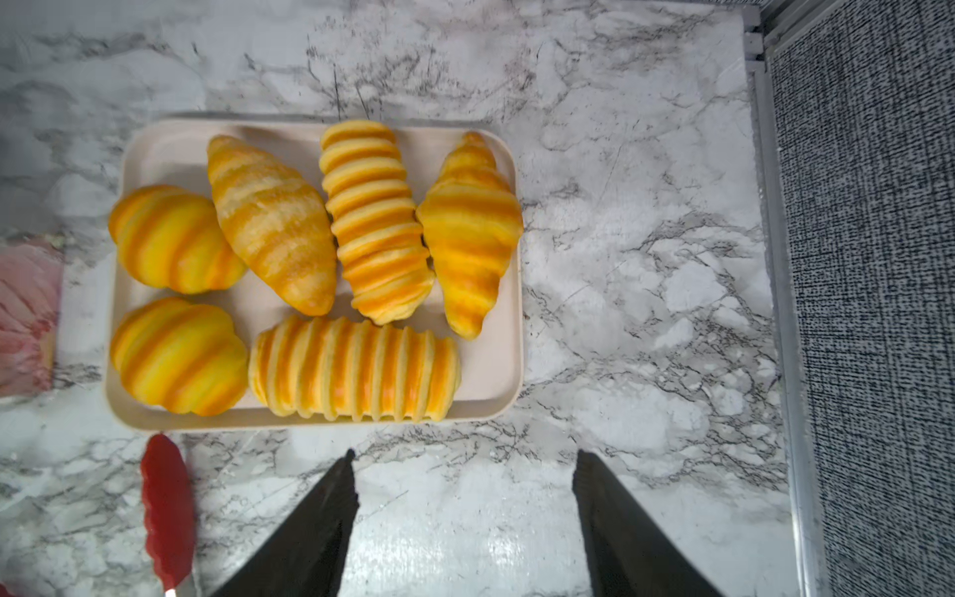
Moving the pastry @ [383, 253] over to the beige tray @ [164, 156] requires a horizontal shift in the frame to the left.
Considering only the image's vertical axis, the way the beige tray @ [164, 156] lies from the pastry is up.
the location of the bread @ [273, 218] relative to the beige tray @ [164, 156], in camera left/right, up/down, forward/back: 116 mm right, 56 mm down and 47 mm back
